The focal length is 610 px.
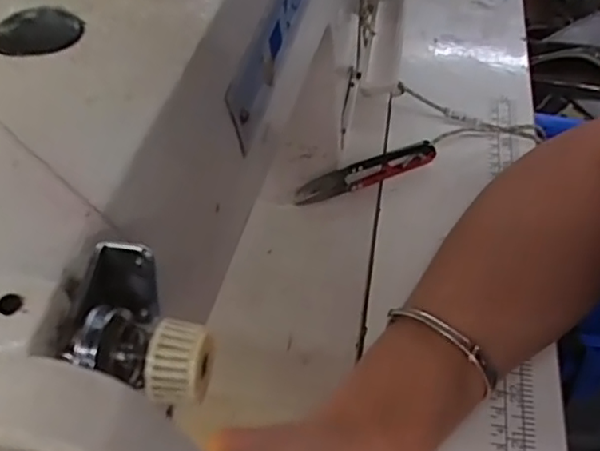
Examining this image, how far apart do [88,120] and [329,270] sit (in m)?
0.258

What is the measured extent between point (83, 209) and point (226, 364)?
231 mm

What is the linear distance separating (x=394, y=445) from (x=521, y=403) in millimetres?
100

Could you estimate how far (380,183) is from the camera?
429mm

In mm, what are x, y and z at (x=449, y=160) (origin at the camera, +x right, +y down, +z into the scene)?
(108, -47, 439)

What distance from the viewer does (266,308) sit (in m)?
0.364

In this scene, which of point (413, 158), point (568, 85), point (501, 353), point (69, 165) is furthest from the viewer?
point (568, 85)

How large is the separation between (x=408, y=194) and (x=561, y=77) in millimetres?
406

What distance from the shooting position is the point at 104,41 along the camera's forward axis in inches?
6.19

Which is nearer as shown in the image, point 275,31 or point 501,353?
point 275,31

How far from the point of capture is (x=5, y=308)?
10.6 centimetres

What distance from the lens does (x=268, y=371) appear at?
340 millimetres

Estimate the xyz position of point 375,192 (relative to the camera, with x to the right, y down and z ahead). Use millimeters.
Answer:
(53, -23, 428)

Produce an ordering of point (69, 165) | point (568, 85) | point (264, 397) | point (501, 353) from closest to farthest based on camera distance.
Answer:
point (69, 165) → point (501, 353) → point (264, 397) → point (568, 85)

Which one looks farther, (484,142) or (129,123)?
(484,142)

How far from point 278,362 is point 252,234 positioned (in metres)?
0.091

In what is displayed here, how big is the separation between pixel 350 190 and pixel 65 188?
0.309 m

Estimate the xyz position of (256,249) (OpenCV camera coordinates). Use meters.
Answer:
(-0.028, 0.016, 0.393)

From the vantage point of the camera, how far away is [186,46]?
165 mm

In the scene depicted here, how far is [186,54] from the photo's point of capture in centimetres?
16.4

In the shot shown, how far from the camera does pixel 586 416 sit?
1049 millimetres

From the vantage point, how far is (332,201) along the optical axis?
419mm

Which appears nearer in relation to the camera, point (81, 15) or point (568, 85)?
point (81, 15)
